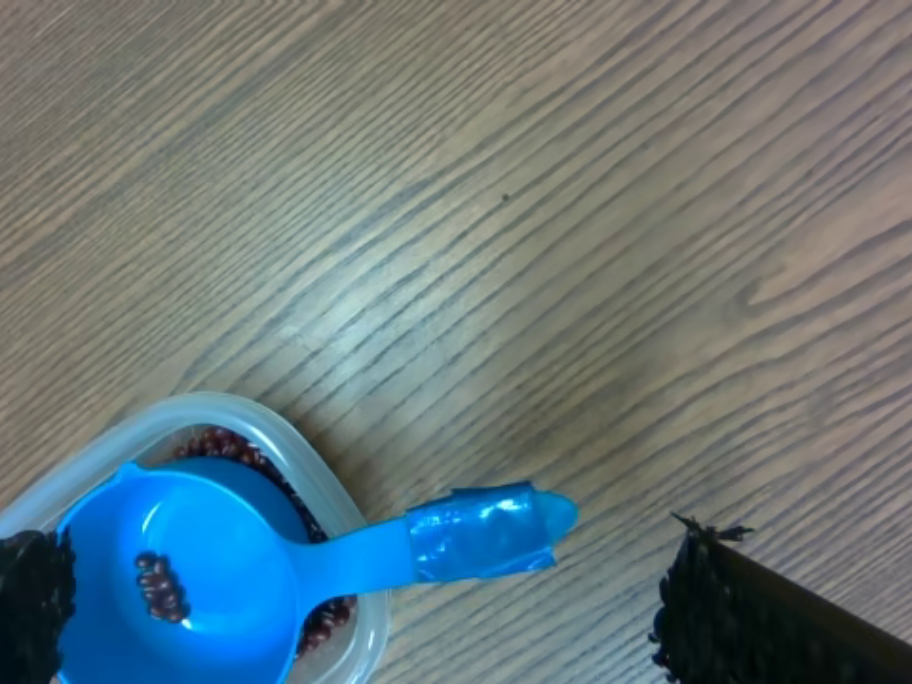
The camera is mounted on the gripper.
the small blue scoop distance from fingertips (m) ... 0.158
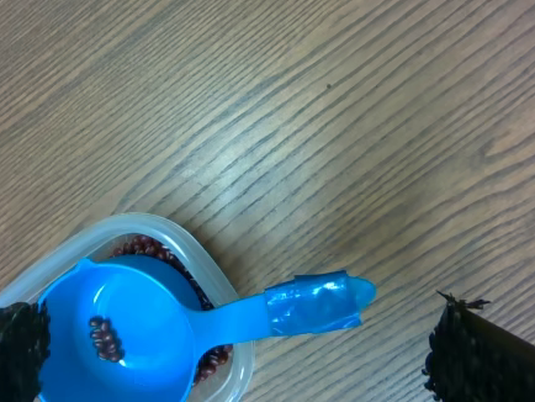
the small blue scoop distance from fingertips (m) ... 0.158
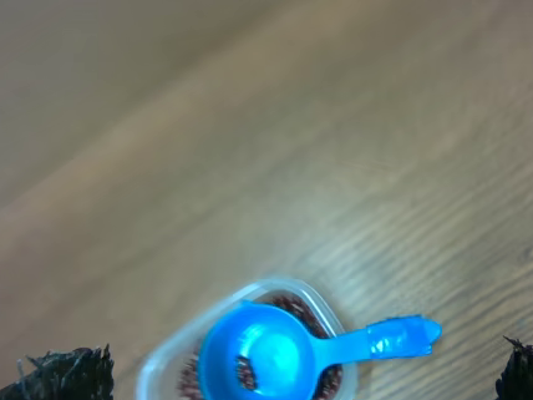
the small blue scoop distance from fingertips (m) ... 0.248
